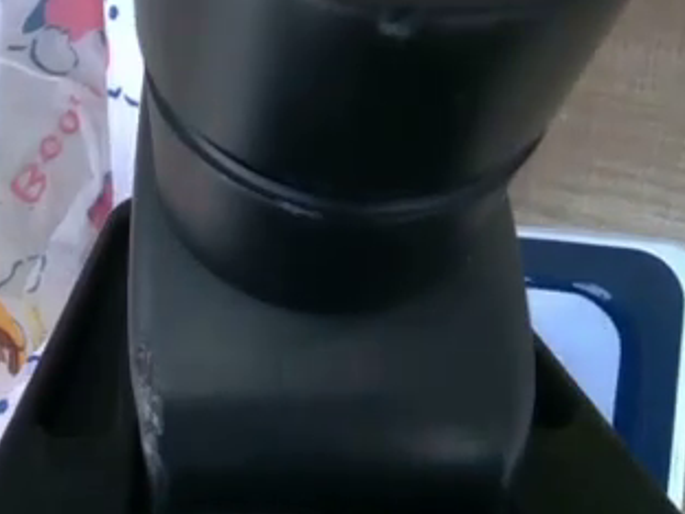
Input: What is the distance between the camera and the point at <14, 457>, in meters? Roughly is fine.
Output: About 0.07m
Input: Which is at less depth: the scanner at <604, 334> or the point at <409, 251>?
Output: The point at <409, 251>
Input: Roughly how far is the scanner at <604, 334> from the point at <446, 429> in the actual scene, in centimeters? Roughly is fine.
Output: About 11cm
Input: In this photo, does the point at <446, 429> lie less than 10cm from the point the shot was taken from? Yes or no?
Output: Yes
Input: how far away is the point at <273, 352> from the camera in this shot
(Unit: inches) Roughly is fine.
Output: About 3in
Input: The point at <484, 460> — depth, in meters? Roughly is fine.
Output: About 0.07m
